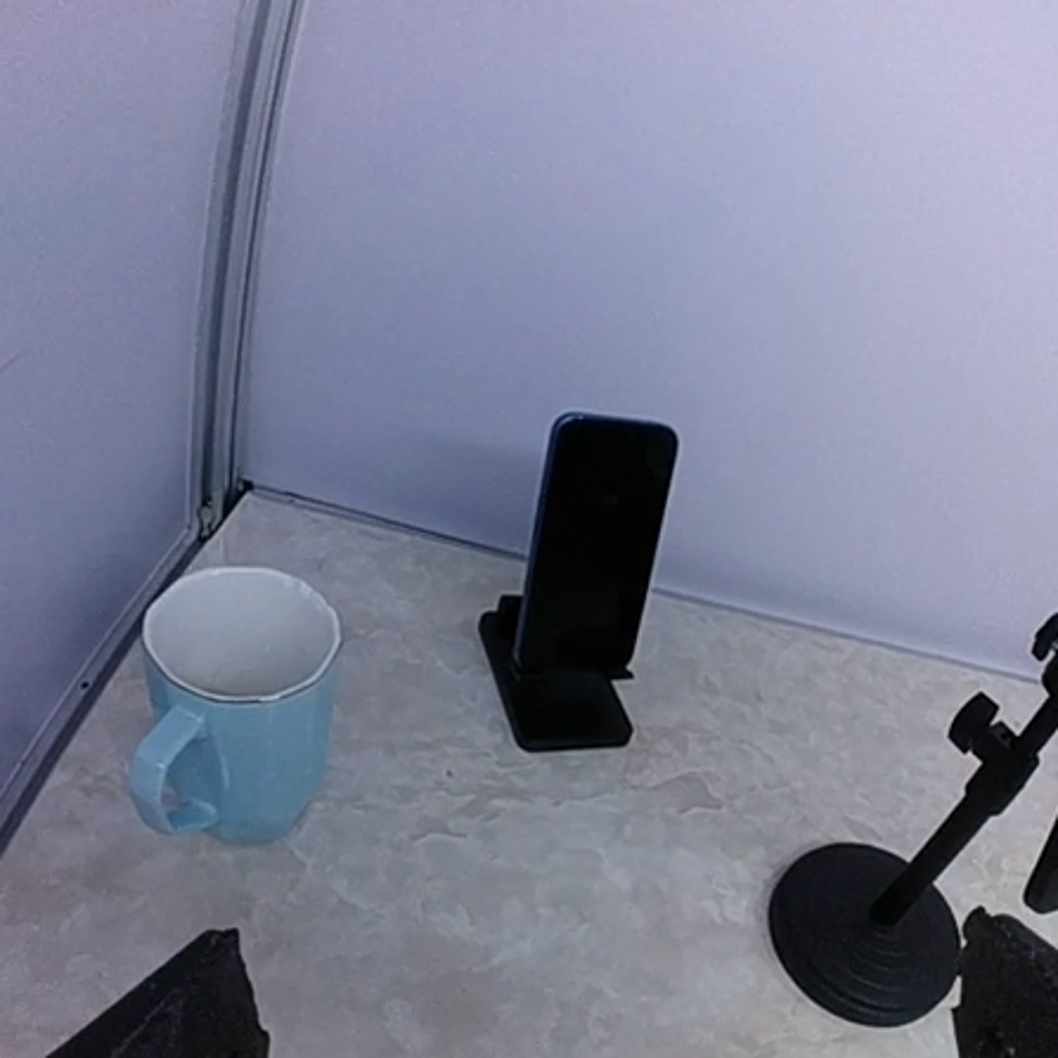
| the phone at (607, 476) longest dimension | 144mm |
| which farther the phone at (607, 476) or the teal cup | The phone |
